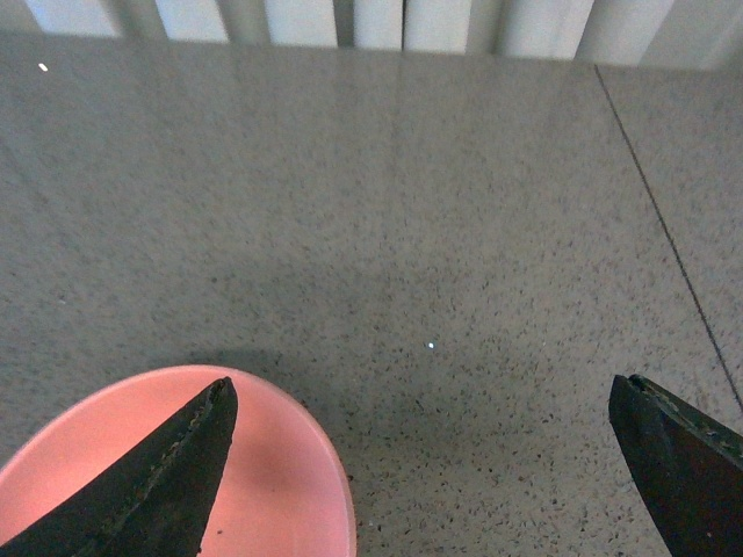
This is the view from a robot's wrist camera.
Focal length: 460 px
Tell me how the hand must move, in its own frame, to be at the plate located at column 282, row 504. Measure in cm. Left: 5.1 centimetres, then down: 13.1 centimetres, then forward: 6.1 centimetres.
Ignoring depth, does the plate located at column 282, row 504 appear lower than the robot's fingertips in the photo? Yes.
